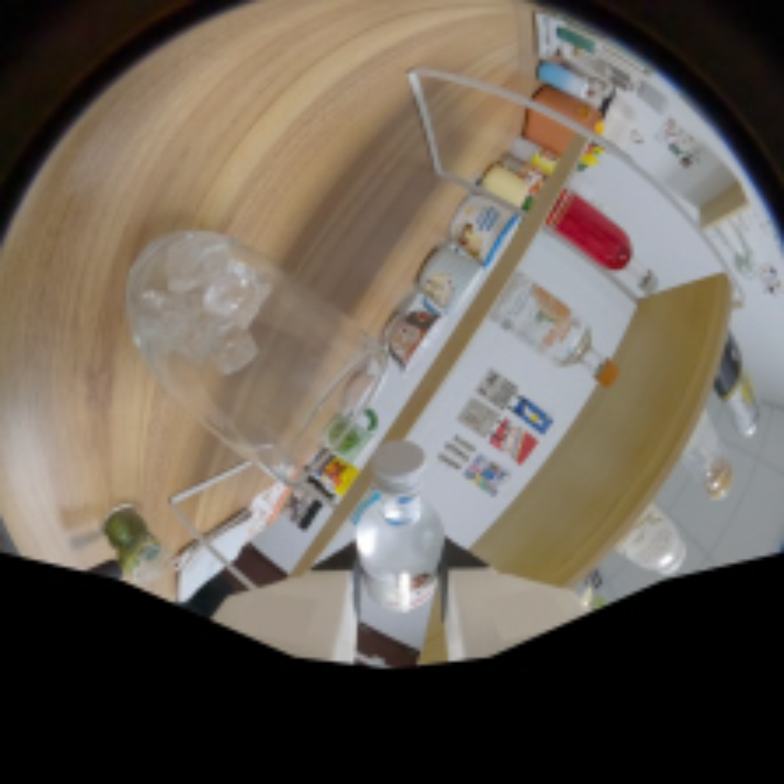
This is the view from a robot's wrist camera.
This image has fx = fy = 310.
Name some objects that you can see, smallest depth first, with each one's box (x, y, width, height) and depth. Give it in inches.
- clear plastic pitcher: [126, 231, 262, 255], 3.2 in
- ice cube: [214, 329, 45, 45], 3.2 in
- ice cube: [172, 315, 52, 49], 3.3 in
- ice cube: [203, 266, 67, 63], 3.4 in
- ice cube: [140, 290, 24, 28], 3.4 in
- ice cube: [164, 234, 39, 60], 3.5 in
- red bottle: [546, 189, 112, 105], 6.0 in
- clear acrylic stand: [168, 462, 91, 126], 9.3 in
- white food can: [452, 196, 70, 70], 19.2 in
- white food can: [416, 245, 64, 67], 20.5 in

